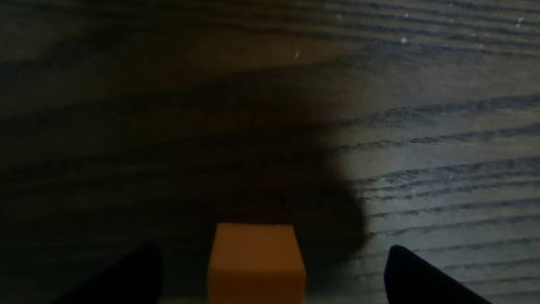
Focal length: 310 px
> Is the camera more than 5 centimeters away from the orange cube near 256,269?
Yes
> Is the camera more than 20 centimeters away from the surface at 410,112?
No
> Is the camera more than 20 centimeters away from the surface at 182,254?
No
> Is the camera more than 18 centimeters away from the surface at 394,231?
No
